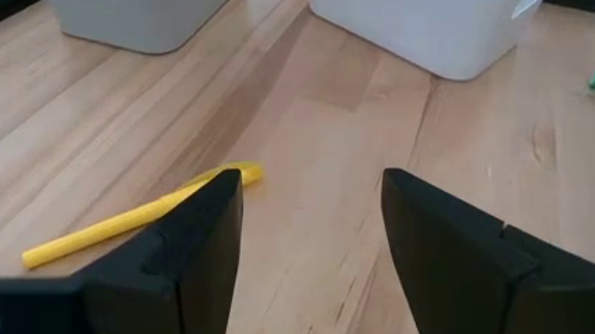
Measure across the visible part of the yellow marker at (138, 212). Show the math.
Actual span ≈ 13.7 cm
Opposite edges: (22, 258), (259, 165)
Apparent span = √((259 - 22)² + (258 - 165)²) = 255 px
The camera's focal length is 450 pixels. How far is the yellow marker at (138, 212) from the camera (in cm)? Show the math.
Distance from the camera = focal length · actual span / apparent span = 450 · 13.7 / 255 = 24.2 cm
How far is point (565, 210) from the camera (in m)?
0.272
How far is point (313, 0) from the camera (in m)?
0.438
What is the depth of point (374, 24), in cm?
39.6
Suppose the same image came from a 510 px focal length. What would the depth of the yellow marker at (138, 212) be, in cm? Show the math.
Distance from the camera = focal length · actual span / apparent span = 510 · 13.7 / 255 = 27.4 cm
